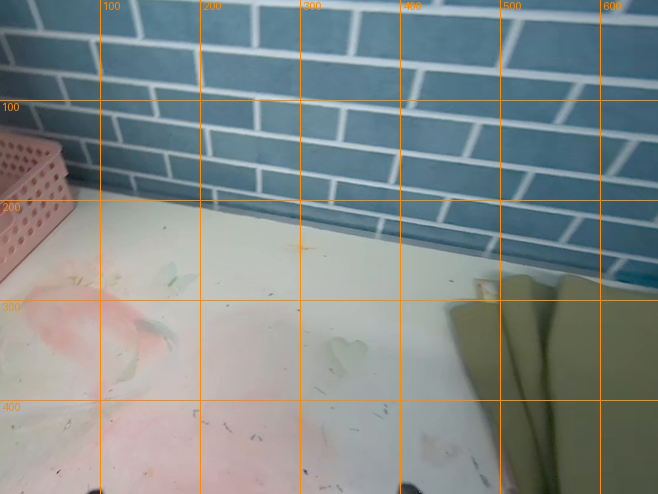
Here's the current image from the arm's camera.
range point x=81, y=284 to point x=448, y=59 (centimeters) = 41
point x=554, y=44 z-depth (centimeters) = 38
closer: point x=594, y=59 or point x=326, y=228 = point x=594, y=59
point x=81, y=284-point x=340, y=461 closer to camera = point x=340, y=461
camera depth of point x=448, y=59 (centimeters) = 39
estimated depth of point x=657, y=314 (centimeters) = 39
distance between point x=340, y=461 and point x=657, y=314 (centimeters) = 28
